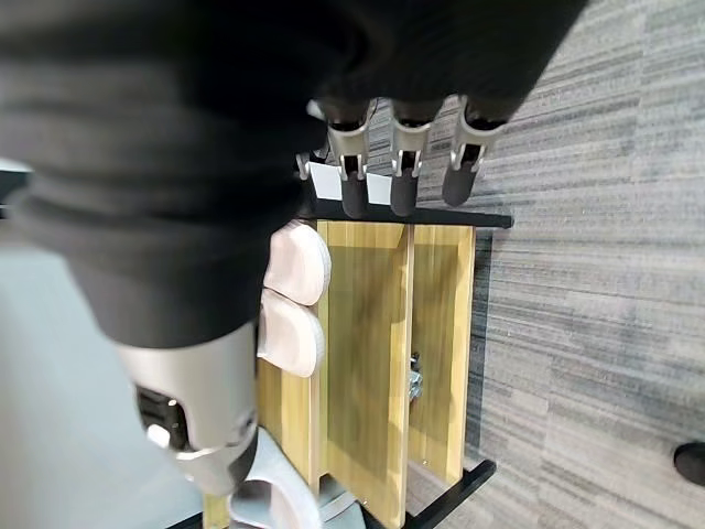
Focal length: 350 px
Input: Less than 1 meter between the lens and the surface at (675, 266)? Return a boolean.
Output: true
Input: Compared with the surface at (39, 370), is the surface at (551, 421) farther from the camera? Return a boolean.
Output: true
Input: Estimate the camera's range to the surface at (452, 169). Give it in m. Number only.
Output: 0.169
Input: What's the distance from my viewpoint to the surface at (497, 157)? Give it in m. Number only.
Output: 0.684
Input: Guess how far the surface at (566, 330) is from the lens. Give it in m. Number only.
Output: 0.610
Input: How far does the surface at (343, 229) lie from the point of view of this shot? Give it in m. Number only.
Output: 0.602
